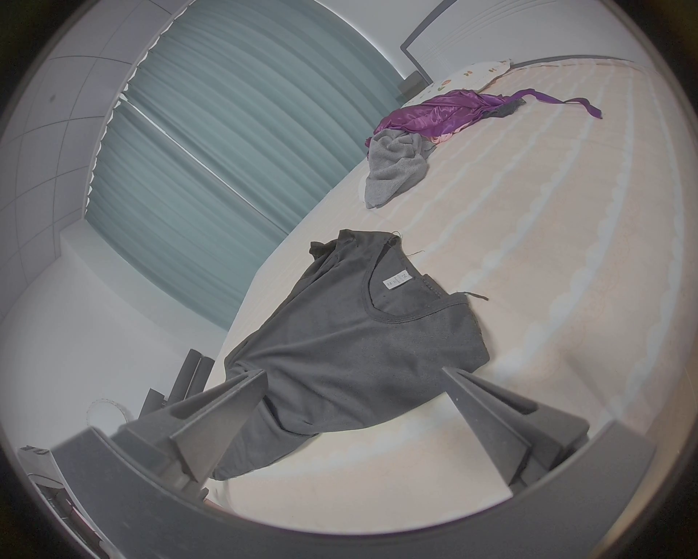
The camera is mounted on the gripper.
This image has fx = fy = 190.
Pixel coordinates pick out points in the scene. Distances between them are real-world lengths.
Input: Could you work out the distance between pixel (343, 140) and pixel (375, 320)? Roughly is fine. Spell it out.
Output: One hundred sixty-four centimetres.
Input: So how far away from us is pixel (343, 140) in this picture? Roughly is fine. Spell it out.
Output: One hundred thirty-four centimetres.
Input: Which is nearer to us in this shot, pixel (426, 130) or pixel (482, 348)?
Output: Pixel (482, 348).
